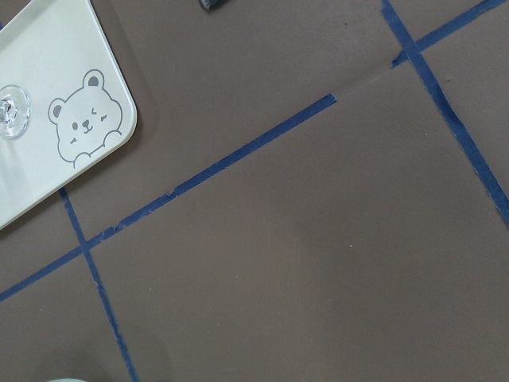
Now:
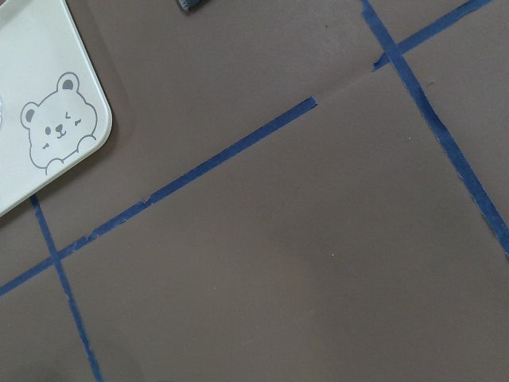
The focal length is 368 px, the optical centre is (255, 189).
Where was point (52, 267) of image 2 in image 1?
[82, 255]
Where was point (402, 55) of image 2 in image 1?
[420, 52]
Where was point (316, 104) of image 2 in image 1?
[335, 101]
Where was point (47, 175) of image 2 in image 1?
[75, 169]
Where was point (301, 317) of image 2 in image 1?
[320, 304]
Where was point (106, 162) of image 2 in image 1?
[132, 156]
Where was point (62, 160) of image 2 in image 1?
[89, 154]
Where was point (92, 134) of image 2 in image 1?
[118, 130]
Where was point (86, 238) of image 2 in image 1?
[113, 228]
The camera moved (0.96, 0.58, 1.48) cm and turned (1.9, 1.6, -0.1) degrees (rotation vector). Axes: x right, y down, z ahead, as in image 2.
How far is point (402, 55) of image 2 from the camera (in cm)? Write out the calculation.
Match in image 1: (420, 52)
Lens distortion: small
Corrected for the turn = (420, 52) rotated by (-1.9, -1.6, 0.1) degrees = (406, 68)
Shift in y = 68 - 55 = 13 px
Pixels from centre = 68 - 189 = -121 px
Depth = (focal length × move down - pixels from centre × move ahead) / shift = (368 × 0.58 - (-121) × 1.48) / 13 = (213.44 - (-179.08)) / 13 = 392.52 / 13 = 30.2 cm
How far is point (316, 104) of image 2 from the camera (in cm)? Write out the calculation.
Match in image 1: (335, 101)
Lens distortion: small
Corrected for the turn = (335, 101) rotated by (-1.9, -1.6, 0.1) degrees = (324, 114)
Shift in y = 114 - 104 = 10 px
Pixels from centre = 114 - 189 = -75 px
Depth = (focal length × move down - pixels from centre × move ahead) / shift = (368 × 0.58 - (-75) × 1.48) / 10 = (213.44 - (-111)) / 10 = 324.44 / 10 = 32.4 cm
